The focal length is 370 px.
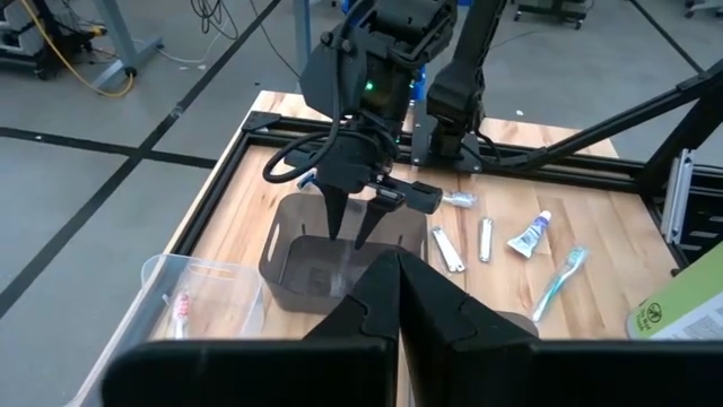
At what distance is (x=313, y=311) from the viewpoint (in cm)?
45.6

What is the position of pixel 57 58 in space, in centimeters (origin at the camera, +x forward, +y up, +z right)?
(231.3, 95.1, -196.5)

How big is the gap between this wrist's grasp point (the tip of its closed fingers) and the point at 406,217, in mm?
395

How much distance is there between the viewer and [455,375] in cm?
5.6

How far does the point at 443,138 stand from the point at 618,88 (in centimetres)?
272.9

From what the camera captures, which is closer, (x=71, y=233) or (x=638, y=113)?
(x=638, y=113)

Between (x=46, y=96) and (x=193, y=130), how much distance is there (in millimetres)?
948

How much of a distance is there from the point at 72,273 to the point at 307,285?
4.477 feet

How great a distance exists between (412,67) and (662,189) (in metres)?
0.568

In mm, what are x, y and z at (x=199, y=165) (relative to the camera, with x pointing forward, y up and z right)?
(1815, 207, -823)

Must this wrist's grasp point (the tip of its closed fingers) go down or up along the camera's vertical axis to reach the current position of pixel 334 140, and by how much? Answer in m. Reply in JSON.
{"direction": "up", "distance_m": 0.077}

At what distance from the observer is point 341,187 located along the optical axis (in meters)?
0.371

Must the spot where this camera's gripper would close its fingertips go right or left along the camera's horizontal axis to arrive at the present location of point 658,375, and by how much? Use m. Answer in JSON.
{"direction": "right", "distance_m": 0.019}

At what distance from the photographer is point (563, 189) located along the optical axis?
65.2cm

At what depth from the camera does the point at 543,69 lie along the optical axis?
2741mm

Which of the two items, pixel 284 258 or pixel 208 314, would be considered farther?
pixel 284 258

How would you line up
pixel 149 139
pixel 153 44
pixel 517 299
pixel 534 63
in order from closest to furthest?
pixel 517 299
pixel 149 139
pixel 153 44
pixel 534 63

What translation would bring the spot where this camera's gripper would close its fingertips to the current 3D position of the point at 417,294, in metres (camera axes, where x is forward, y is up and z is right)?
(-0.032, 0.001, 0.001)

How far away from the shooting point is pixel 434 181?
2.107ft

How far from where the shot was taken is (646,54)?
305.6 centimetres

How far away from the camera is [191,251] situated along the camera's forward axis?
1.681 feet

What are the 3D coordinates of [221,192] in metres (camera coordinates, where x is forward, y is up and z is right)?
(0.591, 0.023, -0.231)

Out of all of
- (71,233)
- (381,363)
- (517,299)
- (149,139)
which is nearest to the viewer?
(381,363)

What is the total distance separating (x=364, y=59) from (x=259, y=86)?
2.264 meters

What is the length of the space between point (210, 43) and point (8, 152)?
1.453 meters

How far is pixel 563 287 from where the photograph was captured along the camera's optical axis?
1.686 feet

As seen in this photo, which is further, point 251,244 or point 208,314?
point 251,244
